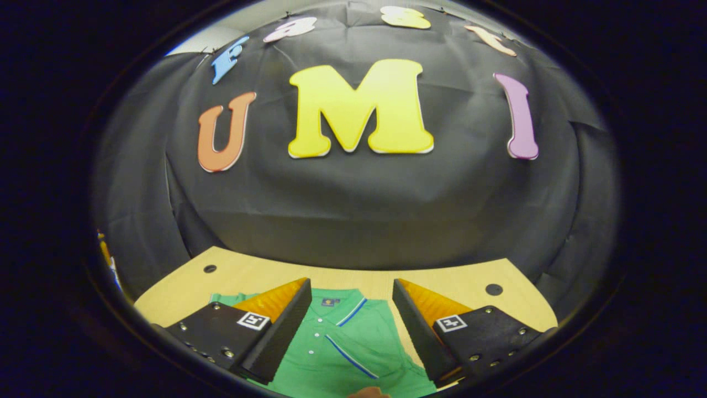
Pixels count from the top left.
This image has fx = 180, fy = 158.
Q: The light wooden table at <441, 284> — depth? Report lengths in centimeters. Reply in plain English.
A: The distance between the lens and the light wooden table at <441, 284> is 36.2 centimeters.
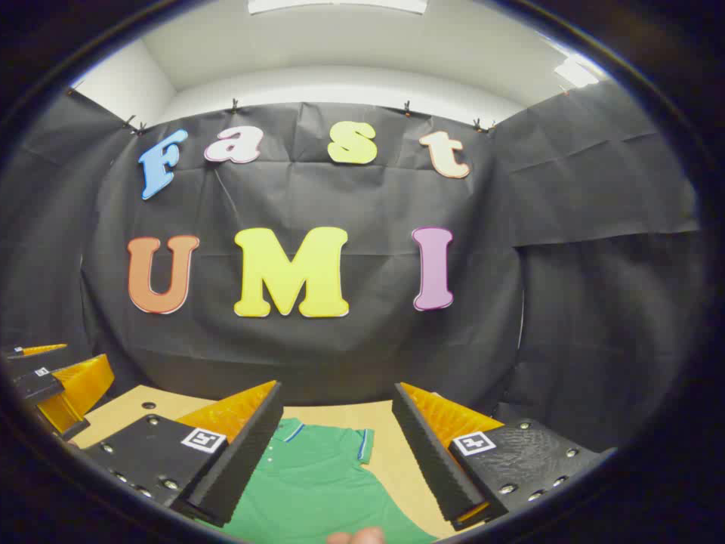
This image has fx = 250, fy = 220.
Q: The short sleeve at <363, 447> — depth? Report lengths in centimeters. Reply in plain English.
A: The distance between the lens and the short sleeve at <363, 447> is 44.9 centimeters.
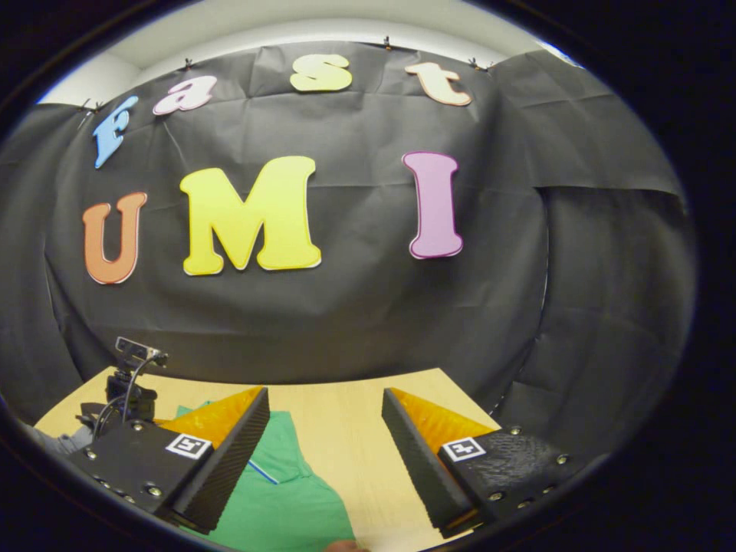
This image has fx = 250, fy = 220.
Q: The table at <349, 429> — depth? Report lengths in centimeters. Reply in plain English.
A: The distance between the lens and the table at <349, 429> is 40.9 centimeters.
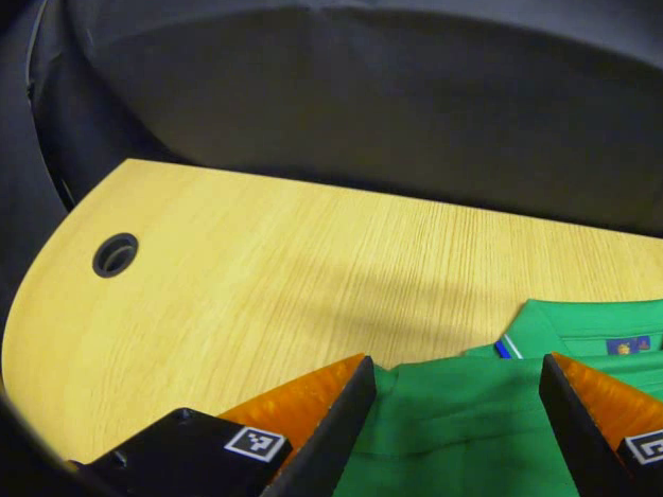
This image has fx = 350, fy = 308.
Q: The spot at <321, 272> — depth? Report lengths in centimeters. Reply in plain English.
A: The distance between the lens and the spot at <321, 272> is 23.8 centimeters.
